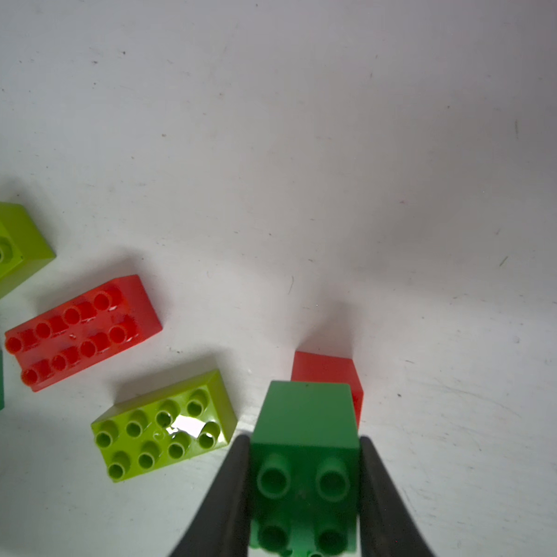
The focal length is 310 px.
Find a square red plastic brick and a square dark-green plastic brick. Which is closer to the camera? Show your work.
Square red plastic brick: at (108, 320), depth: about 15.4 cm
Square dark-green plastic brick: at (303, 445), depth: about 7.9 cm
Depths: 7.9 < 15.4
Closer to the camera: square dark-green plastic brick
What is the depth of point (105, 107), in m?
0.160
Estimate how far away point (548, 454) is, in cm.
17.3
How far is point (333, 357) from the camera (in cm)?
16.9
